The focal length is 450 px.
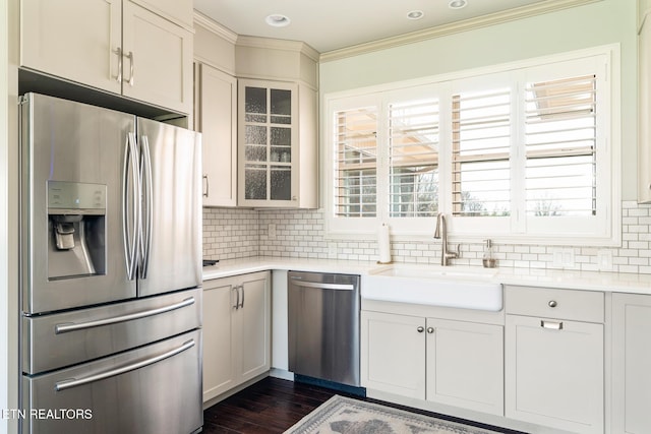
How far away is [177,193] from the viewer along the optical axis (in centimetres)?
235

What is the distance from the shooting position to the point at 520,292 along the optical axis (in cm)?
254

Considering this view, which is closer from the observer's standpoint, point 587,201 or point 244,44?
point 587,201

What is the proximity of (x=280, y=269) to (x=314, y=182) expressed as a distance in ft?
2.87

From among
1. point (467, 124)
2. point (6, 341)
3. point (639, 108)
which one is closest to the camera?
point (6, 341)

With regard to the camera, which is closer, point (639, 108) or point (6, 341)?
point (6, 341)

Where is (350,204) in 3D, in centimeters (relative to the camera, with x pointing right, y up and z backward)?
(21, 10, -374)

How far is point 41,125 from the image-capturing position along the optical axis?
176cm

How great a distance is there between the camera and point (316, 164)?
3842 mm

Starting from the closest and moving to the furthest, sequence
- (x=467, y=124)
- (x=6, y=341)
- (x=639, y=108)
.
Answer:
1. (x=6, y=341)
2. (x=639, y=108)
3. (x=467, y=124)

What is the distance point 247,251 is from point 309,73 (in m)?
1.64

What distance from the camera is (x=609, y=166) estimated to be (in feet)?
9.21

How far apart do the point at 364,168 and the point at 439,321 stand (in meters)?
1.44

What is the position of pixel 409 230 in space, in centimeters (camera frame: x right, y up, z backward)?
(65, -10, -347)

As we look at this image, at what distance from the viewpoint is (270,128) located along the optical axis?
358 cm

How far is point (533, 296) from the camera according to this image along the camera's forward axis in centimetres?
250

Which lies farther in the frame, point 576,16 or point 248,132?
point 248,132

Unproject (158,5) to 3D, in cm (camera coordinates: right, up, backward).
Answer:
(-88, 111, -235)

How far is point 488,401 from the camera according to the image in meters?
2.62

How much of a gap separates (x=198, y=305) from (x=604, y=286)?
2.18 m

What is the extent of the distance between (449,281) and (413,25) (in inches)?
75.0

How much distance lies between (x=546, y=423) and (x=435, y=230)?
54.9 inches

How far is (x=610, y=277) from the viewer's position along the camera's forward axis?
2.60 m
